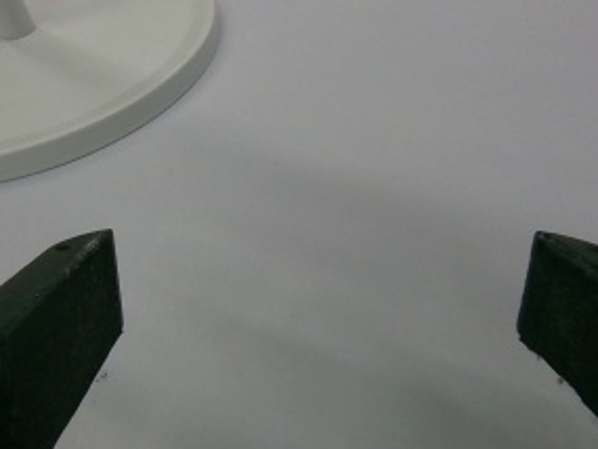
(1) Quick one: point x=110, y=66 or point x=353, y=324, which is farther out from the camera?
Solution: Point x=110, y=66.
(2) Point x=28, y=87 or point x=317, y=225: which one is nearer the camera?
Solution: Point x=317, y=225.
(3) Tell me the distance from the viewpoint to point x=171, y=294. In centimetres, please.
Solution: About 13.6 centimeters.
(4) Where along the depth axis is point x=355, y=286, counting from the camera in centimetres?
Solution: About 13.7 centimeters.
